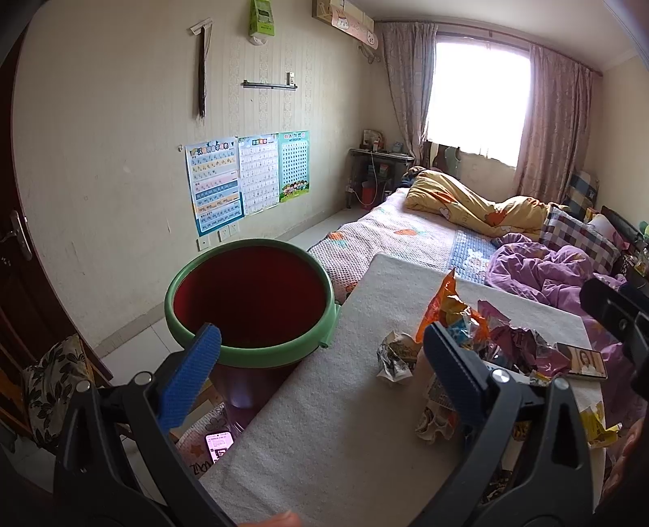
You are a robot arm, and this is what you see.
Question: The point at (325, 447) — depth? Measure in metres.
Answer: About 0.193 m from the camera.

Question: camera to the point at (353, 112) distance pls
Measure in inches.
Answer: About 97.2 in.

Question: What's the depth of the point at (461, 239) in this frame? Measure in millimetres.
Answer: Roughly 1338 mm from the viewpoint.

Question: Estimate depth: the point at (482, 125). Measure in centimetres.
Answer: 204.3 cm or so.

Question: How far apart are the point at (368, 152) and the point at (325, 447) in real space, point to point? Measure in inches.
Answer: I'd say 113.0 in.

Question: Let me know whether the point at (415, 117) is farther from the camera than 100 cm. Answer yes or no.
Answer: yes

